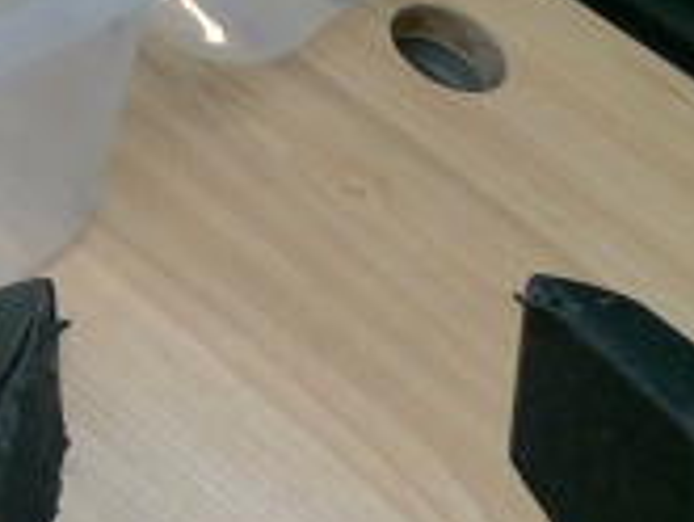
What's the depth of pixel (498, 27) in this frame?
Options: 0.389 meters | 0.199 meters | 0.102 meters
0.389 meters
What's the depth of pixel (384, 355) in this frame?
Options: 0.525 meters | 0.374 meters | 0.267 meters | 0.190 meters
0.267 meters
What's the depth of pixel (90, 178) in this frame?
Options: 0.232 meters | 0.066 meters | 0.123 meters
0.232 meters
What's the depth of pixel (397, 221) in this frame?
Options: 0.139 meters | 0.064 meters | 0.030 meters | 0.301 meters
0.301 meters
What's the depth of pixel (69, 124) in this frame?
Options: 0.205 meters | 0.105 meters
0.205 meters
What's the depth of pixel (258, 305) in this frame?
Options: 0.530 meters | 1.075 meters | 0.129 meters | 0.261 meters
0.261 meters
